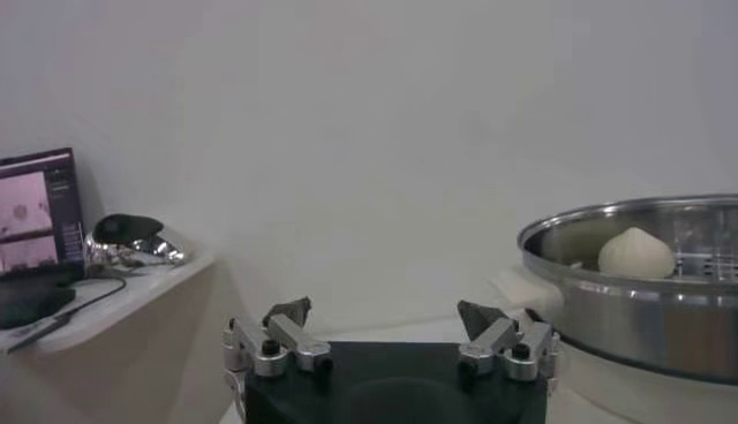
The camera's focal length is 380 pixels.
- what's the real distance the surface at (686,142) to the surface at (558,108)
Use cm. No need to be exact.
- 22 cm
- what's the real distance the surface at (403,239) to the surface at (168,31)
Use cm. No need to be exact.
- 59 cm
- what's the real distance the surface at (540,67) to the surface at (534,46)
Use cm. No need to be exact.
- 4 cm
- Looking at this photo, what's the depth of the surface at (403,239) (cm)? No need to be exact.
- 74 cm
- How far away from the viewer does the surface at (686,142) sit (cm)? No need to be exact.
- 64 cm
